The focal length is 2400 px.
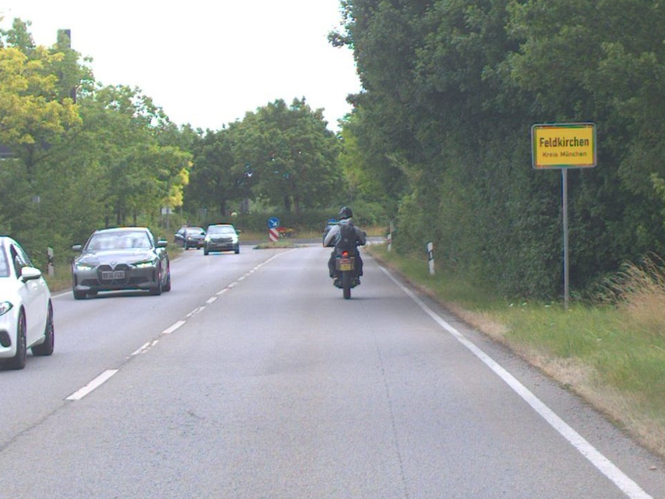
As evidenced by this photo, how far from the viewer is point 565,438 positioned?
53.6 ft

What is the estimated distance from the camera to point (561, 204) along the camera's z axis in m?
39.0

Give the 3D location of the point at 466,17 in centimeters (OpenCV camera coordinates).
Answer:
(227, -387, 4046)

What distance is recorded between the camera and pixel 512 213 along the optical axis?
4459 cm

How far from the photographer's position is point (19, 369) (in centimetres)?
2486

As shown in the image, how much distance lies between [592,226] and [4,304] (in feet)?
49.9

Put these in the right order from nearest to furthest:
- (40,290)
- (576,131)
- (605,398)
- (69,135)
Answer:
1. (605,398)
2. (40,290)
3. (576,131)
4. (69,135)

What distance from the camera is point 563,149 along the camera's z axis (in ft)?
120

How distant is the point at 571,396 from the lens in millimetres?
20173

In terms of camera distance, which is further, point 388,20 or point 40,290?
point 388,20

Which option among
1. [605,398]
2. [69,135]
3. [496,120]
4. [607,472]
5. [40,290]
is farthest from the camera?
[69,135]

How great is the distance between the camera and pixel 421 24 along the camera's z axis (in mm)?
41692

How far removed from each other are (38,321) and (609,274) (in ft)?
50.5

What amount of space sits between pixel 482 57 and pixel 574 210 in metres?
3.33

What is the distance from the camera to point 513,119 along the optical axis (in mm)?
42470

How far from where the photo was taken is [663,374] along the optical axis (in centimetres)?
2179

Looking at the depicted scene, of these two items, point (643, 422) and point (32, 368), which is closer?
point (643, 422)

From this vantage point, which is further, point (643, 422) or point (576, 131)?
point (576, 131)

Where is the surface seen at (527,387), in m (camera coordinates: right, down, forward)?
(1.72, 1.21, 21.17)

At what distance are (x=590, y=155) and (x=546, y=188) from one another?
315 cm

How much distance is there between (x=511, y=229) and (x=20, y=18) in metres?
19.8

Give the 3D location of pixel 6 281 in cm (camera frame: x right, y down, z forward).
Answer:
(-348, 34, 2571)

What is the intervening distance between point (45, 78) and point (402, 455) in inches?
1786
